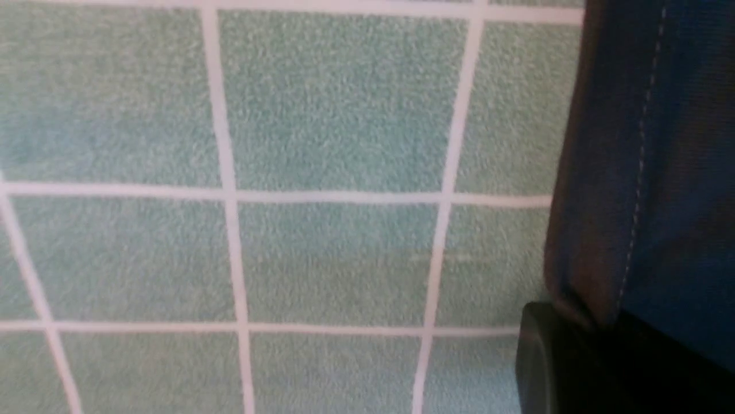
Compute the depth of the shirt near (660, 144) in camera coordinates.
[A] 64 mm
[B] 39 mm
[C] 107 mm
[D] 177 mm
Answer:
C
Depth to point (568, 234), please.
[A] 117 mm
[B] 55 mm
Answer:
A
How far is point (217, 256) from me, looking through this camera?
[A] 68 mm
[B] 37 mm
[C] 123 mm
[D] 222 mm
Answer:
C
Find the depth of point (96, 71).
[A] 98 mm
[B] 197 mm
Answer:
A
Judging by depth only, is point (245, 375) nearer to the viewer than point (582, 182)?
[A] Yes
[B] No
Answer:
B
What is the distance between the camera and point (42, 219)?
[A] 65 mm
[B] 36 mm
[C] 115 mm
Answer:
C
